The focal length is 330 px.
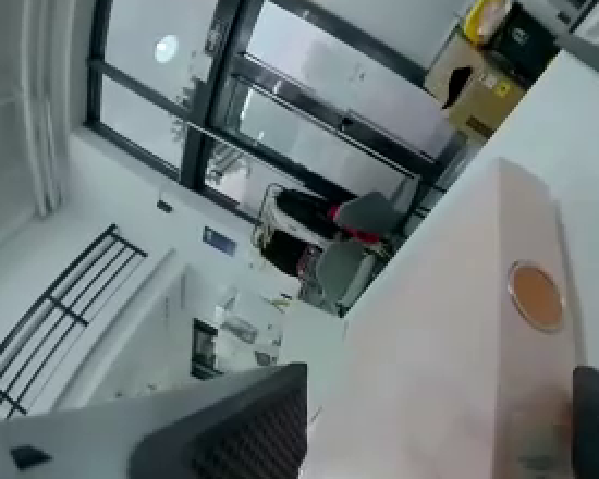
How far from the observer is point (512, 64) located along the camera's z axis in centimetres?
170.0

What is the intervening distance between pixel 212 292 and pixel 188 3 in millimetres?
3732

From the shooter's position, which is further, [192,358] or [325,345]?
[192,358]

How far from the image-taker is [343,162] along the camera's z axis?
11.106ft

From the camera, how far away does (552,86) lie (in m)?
0.215

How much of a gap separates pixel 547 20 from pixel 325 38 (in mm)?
1880

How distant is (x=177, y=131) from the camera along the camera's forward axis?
156.97 inches

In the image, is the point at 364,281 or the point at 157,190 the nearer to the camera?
the point at 364,281

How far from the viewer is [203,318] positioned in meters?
5.790

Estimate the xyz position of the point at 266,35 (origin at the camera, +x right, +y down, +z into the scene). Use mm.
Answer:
(-413, -1850, 2877)

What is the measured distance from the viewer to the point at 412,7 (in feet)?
7.320

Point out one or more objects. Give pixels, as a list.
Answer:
- folder (454,406)

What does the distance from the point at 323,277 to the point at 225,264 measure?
2.660 m

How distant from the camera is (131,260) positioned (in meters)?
4.910

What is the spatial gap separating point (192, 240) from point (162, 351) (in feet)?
6.867

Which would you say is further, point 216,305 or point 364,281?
point 216,305

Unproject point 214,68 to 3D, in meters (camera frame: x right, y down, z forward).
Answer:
(-0.930, -1.646, 3.208)

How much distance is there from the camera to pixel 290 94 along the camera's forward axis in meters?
3.144
